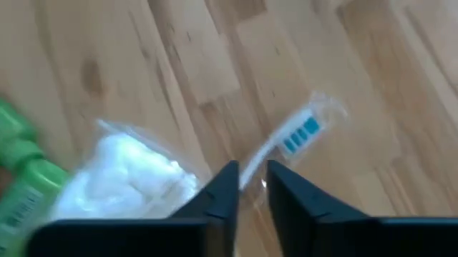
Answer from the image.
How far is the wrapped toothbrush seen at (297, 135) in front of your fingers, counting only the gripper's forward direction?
4.9 cm more.

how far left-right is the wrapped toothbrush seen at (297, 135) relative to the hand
Looks like 3.2 cm to the right.

